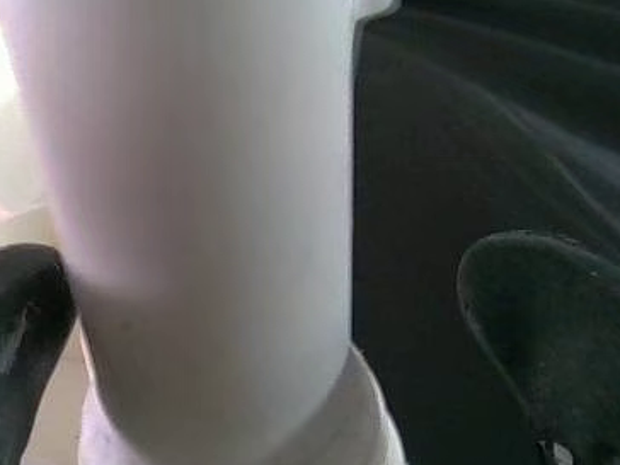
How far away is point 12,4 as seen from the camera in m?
0.064

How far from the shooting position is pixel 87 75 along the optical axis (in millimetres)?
63

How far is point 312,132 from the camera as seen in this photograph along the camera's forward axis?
2.78 inches

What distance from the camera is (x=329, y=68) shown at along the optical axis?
6.9cm

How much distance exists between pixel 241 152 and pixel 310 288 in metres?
0.021

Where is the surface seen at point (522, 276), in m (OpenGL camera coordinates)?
(0.026, -0.005, -0.090)

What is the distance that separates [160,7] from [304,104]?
1.7 centimetres

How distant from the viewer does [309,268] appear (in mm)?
80

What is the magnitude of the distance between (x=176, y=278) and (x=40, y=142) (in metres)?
0.022

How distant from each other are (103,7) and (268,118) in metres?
0.019

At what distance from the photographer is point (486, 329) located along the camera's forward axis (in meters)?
0.093

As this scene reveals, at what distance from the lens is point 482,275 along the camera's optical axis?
0.093m

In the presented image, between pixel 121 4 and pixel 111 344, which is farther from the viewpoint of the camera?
pixel 111 344

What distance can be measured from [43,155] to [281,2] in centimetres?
3.3

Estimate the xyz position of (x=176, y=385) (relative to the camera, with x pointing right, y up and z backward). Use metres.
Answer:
(-0.015, -0.018, -0.079)

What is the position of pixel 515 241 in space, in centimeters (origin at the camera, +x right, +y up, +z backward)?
(2.5, -0.1, -9.0)

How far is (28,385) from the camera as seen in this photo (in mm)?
75

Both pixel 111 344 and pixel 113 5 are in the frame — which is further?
pixel 111 344

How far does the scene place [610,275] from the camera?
0.080 m
